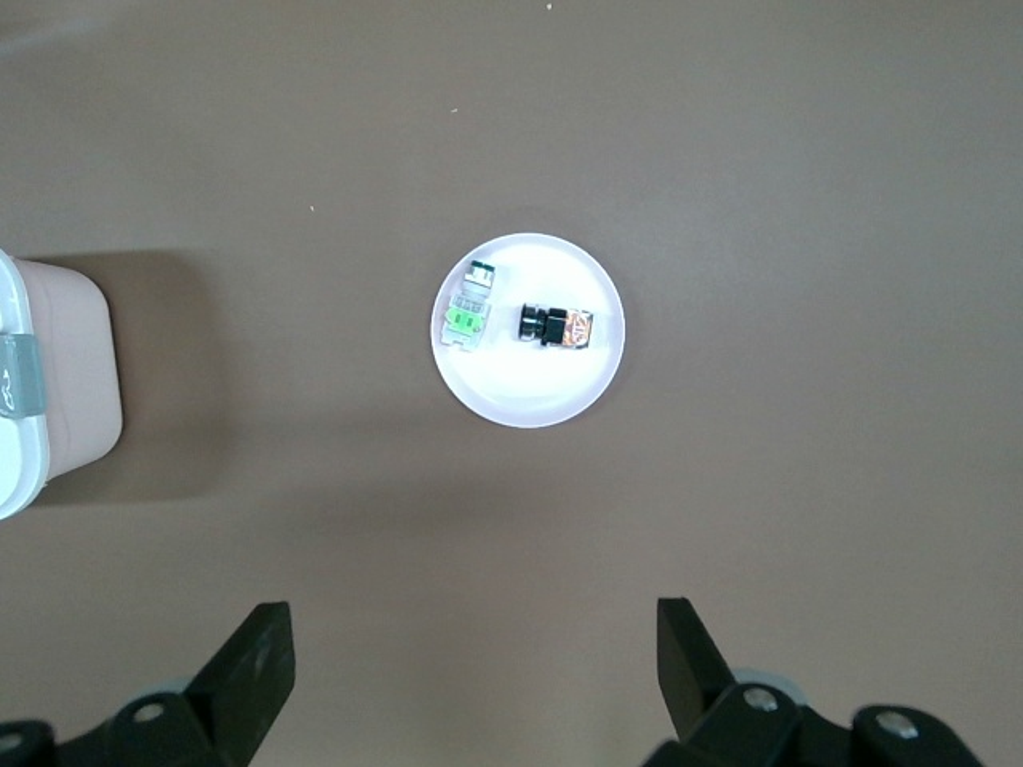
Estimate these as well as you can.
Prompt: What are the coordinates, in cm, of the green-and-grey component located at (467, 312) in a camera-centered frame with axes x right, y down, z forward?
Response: (-4.4, -6.9, 57.9)

